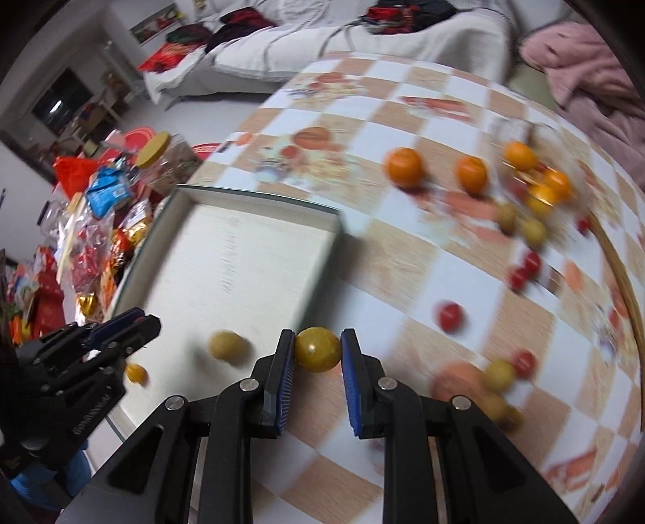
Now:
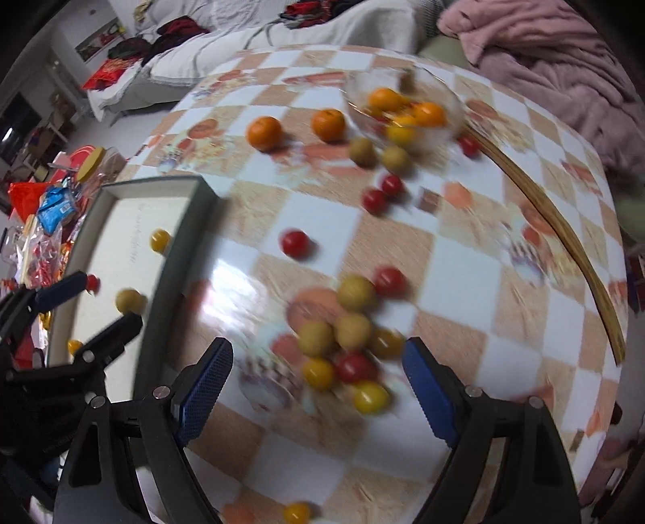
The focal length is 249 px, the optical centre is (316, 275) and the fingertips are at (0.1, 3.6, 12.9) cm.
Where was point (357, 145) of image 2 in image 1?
[506, 211]
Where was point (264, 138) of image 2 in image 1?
[409, 176]
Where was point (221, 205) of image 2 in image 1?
[353, 246]
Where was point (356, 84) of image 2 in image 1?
[496, 131]
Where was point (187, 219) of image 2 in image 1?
[326, 263]
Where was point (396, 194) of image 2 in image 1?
[534, 272]
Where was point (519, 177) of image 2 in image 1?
[612, 258]
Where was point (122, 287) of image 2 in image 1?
[218, 328]
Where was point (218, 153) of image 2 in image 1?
[339, 175]
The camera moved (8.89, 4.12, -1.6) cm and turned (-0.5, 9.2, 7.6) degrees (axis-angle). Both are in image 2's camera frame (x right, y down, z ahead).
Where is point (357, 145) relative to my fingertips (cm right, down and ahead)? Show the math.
Same point in image 1: (506, 211)
Lens distortion: too large to triangulate
Depth by eye: about 19.8 cm
Right of the camera: about 3.7 cm
Down from the camera: about -11.6 cm
From the fingertips = (right, down, depth) - fingertips = (3.7, -11.6, 19.8) - (0.1, 3.6, 12.9) = (3.6, -15.2, 6.9) cm
Between the fingers? no
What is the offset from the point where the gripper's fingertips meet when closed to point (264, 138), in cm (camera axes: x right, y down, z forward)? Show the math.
Same point in image 1: (409, 176)
Lens distortion: too large to triangulate
Depth by eye: about 21.8 cm
Right of the camera: about -5.2 cm
Down from the camera: about -13.7 cm
From the fingertips = (right, down, depth) - fingertips = (-5.2, -13.7, 21.8) - (0.1, 3.6, 12.9) = (-5.3, -17.3, 8.9) cm
Between the fingers? no
